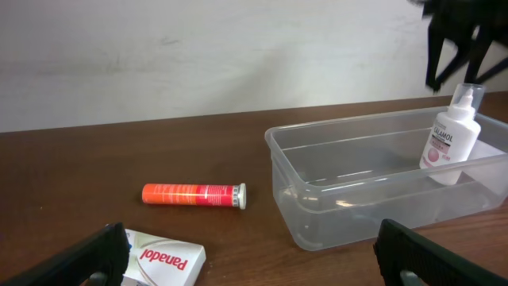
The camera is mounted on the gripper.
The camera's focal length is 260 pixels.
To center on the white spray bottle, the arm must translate right.
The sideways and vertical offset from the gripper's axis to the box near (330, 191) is 7 centimetres to the right and 7 centimetres down.
